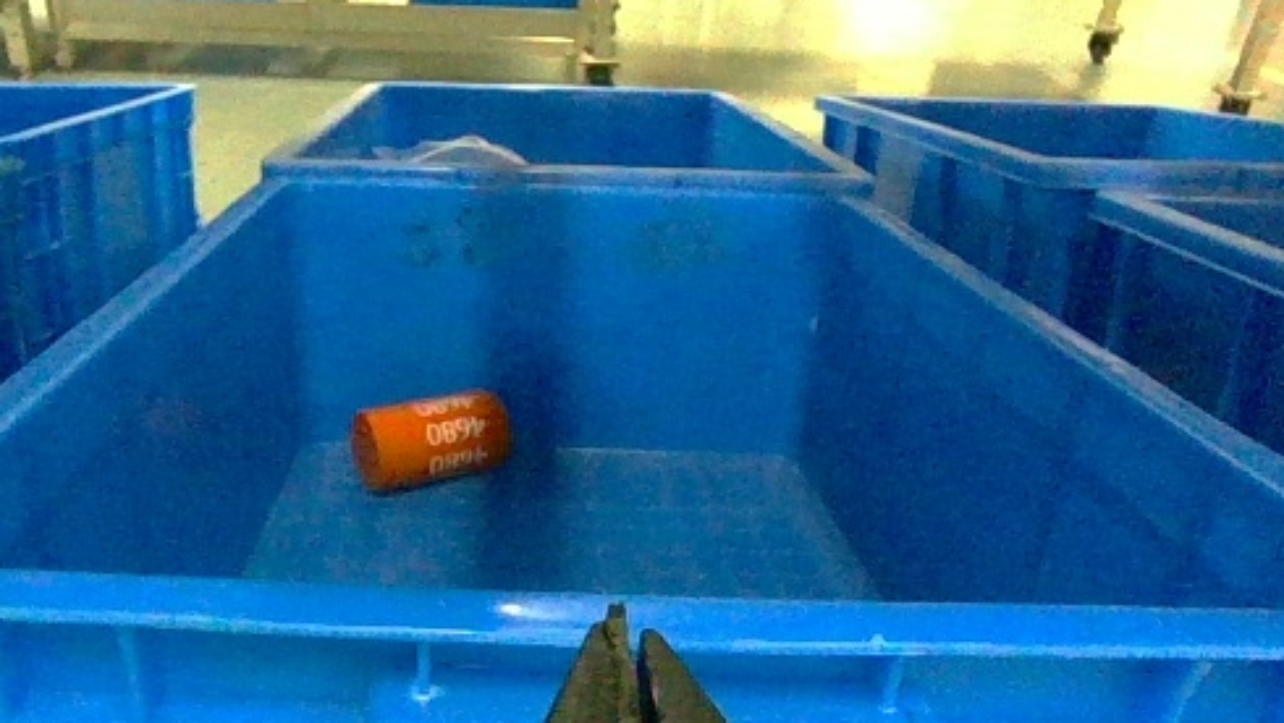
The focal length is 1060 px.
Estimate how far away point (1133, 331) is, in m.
0.566
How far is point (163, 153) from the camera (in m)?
0.942
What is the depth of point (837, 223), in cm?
56.4
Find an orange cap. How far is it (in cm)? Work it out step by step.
Location: (431, 441)
Edges: (356, 453), (508, 428)
Size in the image = √((508 - 356)² + (453 - 428)²) = 154 px
Physical size ≈ 8.5 cm
Depth = focal length × physical size / size in the image = 1060 × 8.5 / 154 = 58.5 cm
